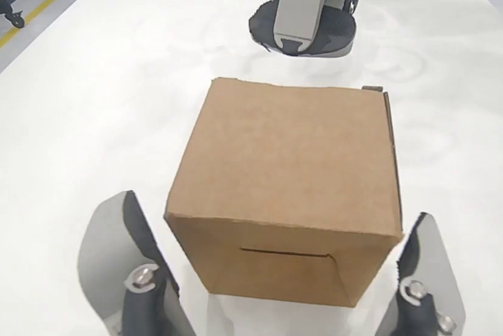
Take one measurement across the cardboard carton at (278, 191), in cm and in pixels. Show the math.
Physical span ≈ 7.9 cm
Edge pixels: (172, 184), (400, 201)
Span in the image = √((400 − 172)² + (201 − 184)²) = 229 px
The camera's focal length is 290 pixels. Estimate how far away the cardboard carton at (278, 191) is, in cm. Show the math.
Distance from the camera = focal length × physical span ÷ span in the image = 290 × 7.9 ÷ 229 = 10.0 cm
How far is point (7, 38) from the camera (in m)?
1.662
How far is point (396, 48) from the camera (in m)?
0.318
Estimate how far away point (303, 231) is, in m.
0.095
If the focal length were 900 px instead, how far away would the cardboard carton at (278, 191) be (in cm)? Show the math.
Distance from the camera = focal length × physical span ÷ span in the image = 900 × 7.9 ÷ 229 = 31.0 cm
